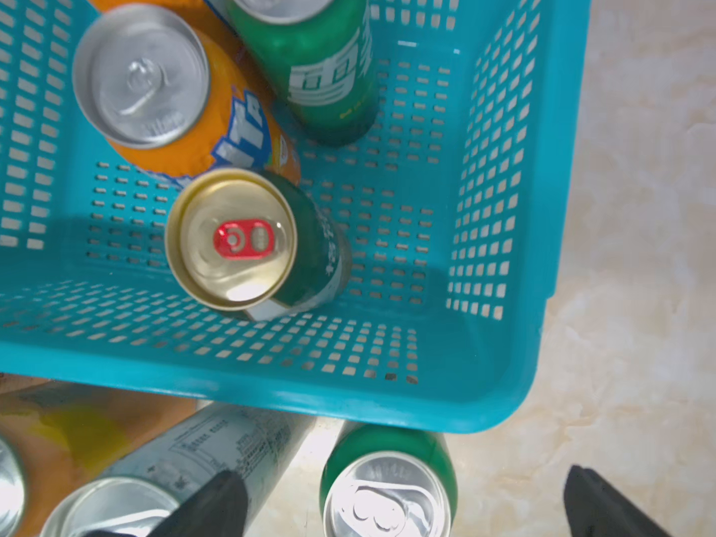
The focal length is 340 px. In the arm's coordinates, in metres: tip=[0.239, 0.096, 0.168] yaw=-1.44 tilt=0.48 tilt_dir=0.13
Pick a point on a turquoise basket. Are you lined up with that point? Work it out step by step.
Turquoise basket: pixel (296, 385)
Going straight down, the gripper lands at: (408, 404)
Offset right in the picture ≈ -0.050 m
Offset up in the picture ≈ 0.008 m
Picture right, in the arm's axes = (cos(yaw), sin(yaw)) = (cos(-1.44), sin(-1.44)) = (0.130, -0.991)
Picture up, in the arm's axes = (-sin(yaw), cos(yaw)) = (0.991, 0.130)
Move = offset right × picture right + offset up × picture up = -0.050 × (0.130, -0.991) + 0.008 × (0.991, 0.130) = (0.001, 0.051) m
Goal = tip + move = (0.239, 0.096) + (0.001, 0.051) = (0.240, 0.147) m
Length of the move = √(0.001² + 0.051²) = 0.051 m
Lined up (within 0.02 m)? 0.051 ≥ 0.02, so no
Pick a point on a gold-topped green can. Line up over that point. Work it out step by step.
Gold-topped green can: pixel (240, 243)
Going straight down, the gripper lands at: (408, 404)
Offset right in the picture ≈ -0.069 m
Offset up in the picture ≈ 0.065 m
Picture right, in the arm's axes = (cos(yaw), sin(yaw)) = (cos(-1.44), sin(-1.44)) = (0.130, -0.991)
Picture up, in the arm's axes = (-sin(yaw), cos(yaw)) = (0.991, 0.130)
Move = offset right × picture right + offset up × picture up = -0.069 × (0.130, -0.991) + 0.065 × (0.991, 0.130) = (0.055, 0.077) m
Goal = tip + move = (0.239, 0.096) + (0.055, 0.077) = (0.294, 0.173) m
Length of the move = √(0.055² + 0.077²) = 0.095 m
Already lined up (within 0.02 m)? 0.095 ≥ 0.02, so no
